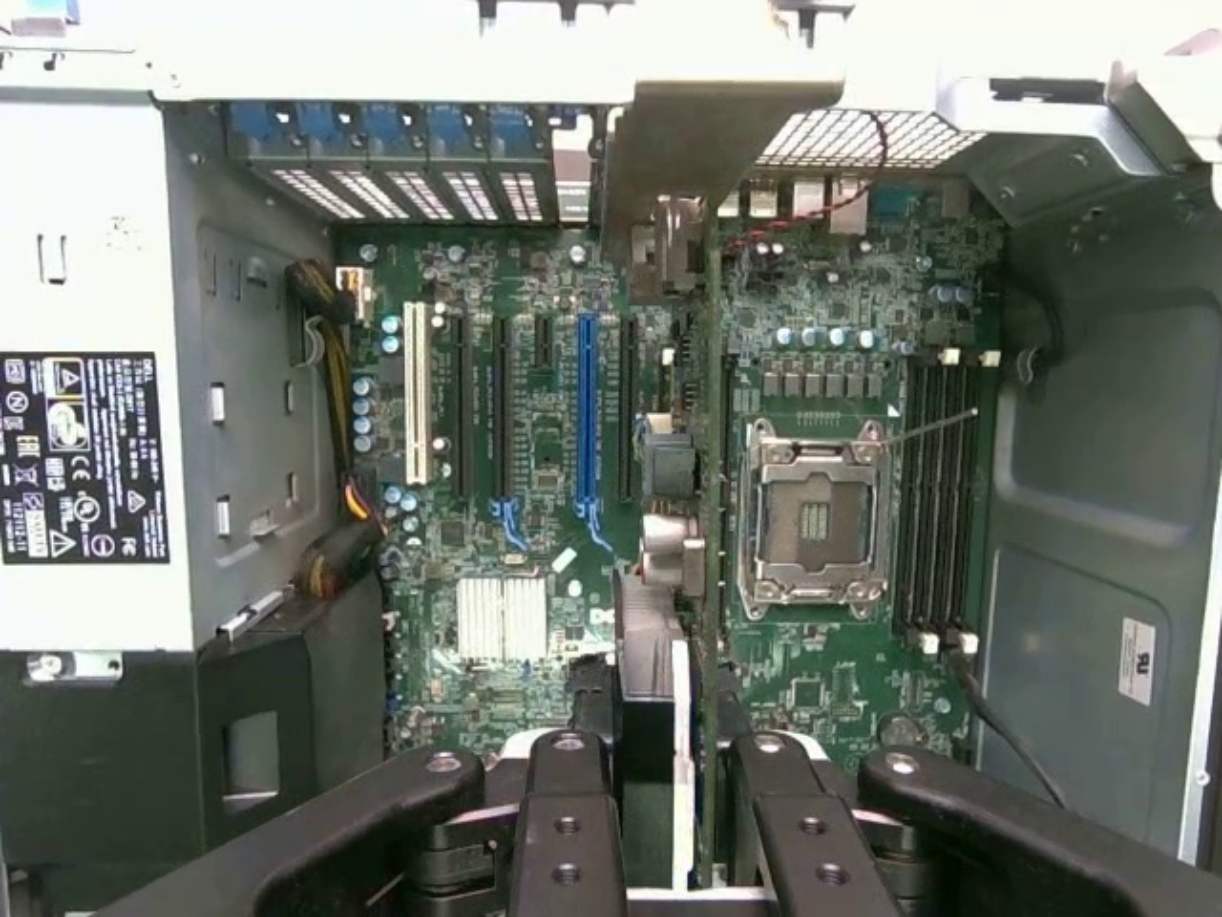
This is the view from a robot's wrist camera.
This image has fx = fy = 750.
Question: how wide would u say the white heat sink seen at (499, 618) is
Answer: ~44 mm.

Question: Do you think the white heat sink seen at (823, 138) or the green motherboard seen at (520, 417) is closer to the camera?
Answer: The white heat sink.

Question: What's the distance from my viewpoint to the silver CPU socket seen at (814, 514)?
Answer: ~379 mm.

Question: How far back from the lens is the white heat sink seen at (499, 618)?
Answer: ~379 mm.

